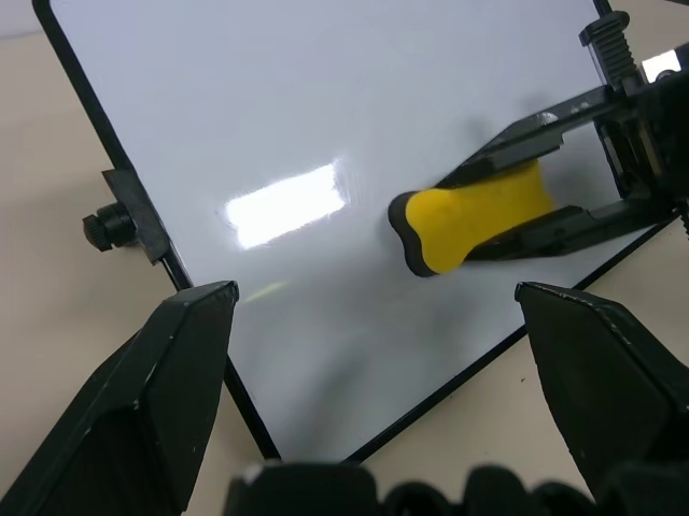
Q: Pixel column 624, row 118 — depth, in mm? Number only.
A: 162
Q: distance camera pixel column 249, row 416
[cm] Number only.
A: 14.5
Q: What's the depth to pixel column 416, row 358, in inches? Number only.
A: 6.7
